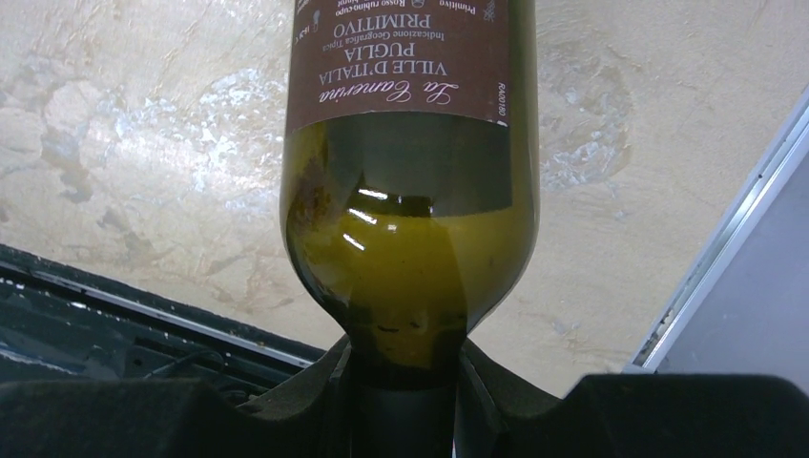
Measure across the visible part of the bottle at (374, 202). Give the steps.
True span: about 6.6 cm
Opposite edges: (280, 202), (537, 202)
Span in the image = 537 - 280 = 257 px
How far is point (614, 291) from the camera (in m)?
0.269
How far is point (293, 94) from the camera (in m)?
0.105
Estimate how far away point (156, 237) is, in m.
0.280
